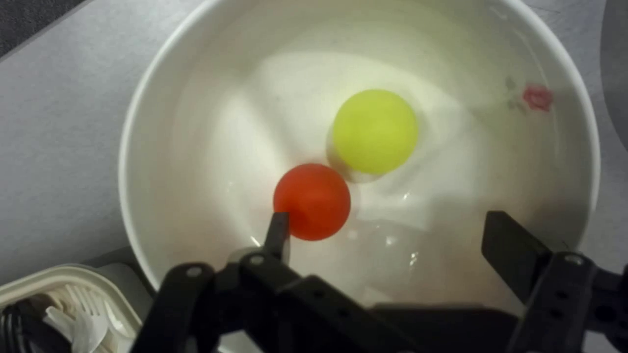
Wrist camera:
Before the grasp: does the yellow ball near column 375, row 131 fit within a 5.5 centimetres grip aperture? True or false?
true
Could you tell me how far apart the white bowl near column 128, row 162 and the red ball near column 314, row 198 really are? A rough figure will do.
8 centimetres
